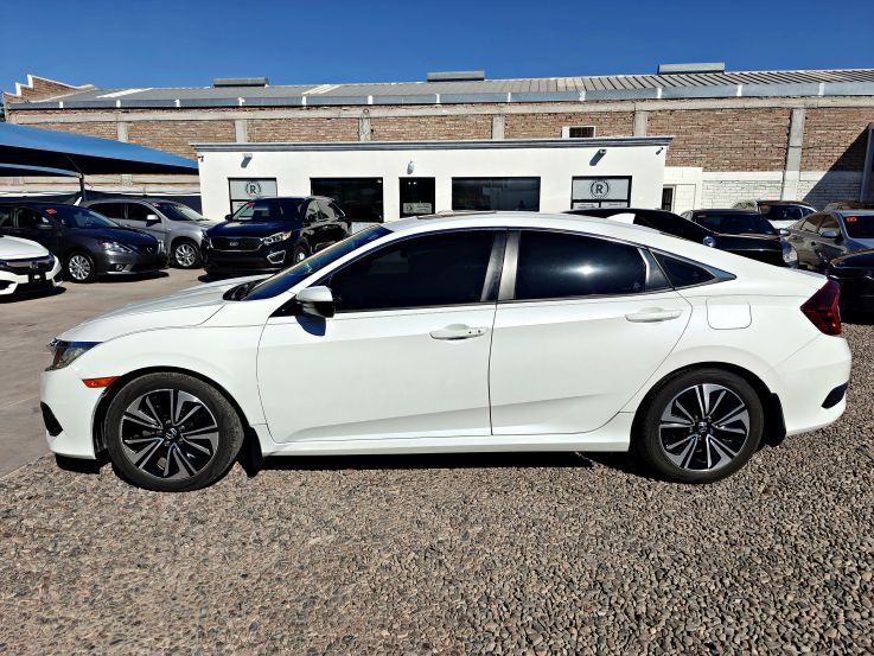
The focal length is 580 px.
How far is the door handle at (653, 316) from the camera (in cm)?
282.1
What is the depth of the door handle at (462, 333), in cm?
283.6
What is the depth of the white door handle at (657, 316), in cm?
282.1
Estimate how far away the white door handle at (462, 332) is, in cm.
283.6
